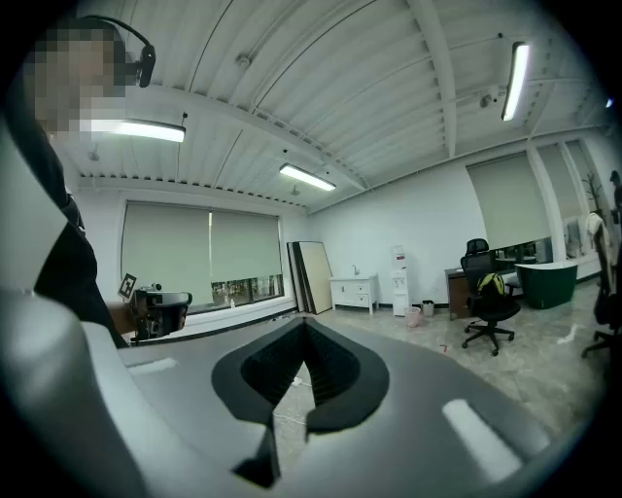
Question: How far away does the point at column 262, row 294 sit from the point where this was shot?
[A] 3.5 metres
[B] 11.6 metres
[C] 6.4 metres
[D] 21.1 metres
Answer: [A]

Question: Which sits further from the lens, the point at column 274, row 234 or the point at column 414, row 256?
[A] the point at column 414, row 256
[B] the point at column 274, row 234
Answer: [B]

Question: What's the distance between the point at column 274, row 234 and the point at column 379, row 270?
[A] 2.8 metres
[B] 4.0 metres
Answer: [A]

